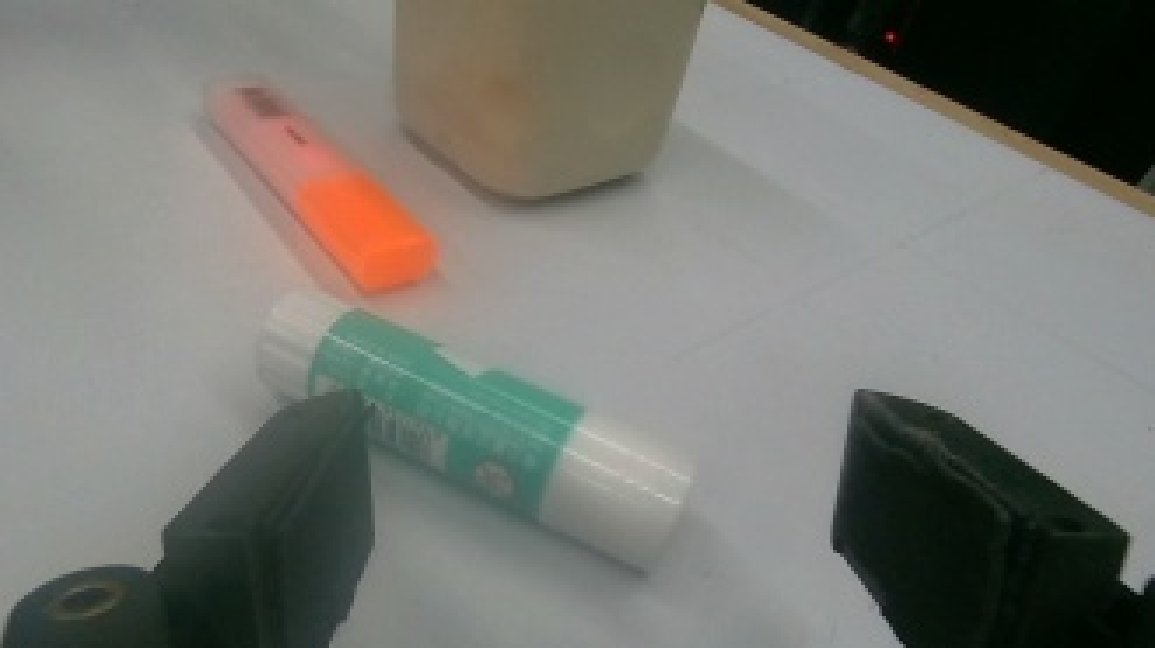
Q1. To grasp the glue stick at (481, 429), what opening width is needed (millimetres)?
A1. 24 millimetres

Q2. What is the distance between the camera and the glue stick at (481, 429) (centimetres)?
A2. 15.2 centimetres

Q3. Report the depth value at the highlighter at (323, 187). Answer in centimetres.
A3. 21.8 centimetres

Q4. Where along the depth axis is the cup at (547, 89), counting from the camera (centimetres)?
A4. 22.5 centimetres

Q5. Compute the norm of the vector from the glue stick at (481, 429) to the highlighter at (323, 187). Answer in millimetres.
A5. 108 millimetres

